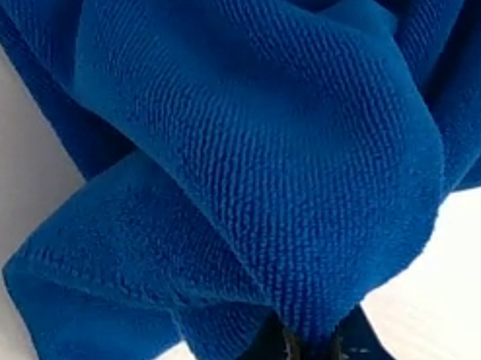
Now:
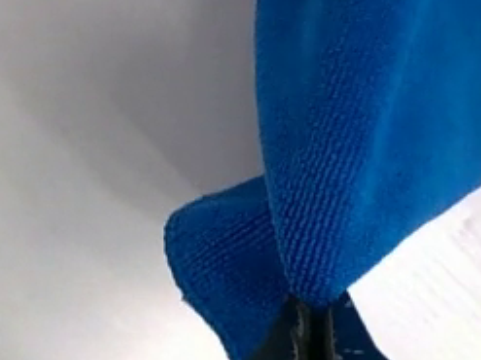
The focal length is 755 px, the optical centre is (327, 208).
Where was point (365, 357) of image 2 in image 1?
on the gripper
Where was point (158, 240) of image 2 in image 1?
out of view
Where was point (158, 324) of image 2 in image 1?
out of view
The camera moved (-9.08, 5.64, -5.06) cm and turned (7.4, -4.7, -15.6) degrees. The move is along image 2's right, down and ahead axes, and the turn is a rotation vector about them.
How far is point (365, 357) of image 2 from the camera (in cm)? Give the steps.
In image 1: it moves with the camera, so can't triangulate
Depth by eye ≈ 10.6 cm
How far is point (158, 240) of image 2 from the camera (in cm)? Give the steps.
In image 1: out of view, so can't triangulate
Depth by eye ≈ 26.4 cm
